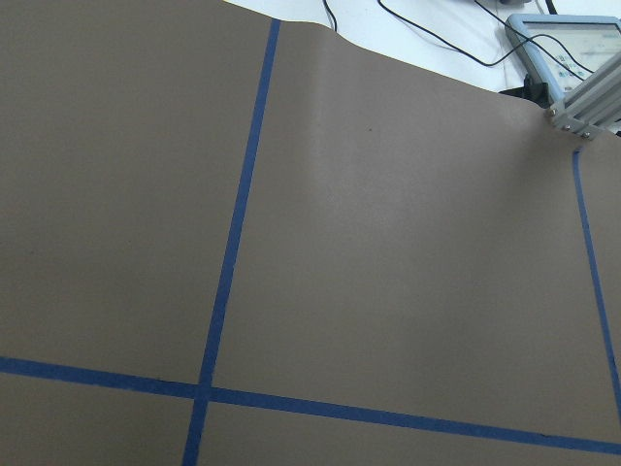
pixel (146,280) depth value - 34.8 cm
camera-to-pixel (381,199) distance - 44.8 cm
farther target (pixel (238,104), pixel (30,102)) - pixel (238,104)
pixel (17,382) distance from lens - 29.6 cm
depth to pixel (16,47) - 39.2 cm
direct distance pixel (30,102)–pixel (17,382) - 22.7 cm
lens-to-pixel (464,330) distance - 41.8 cm
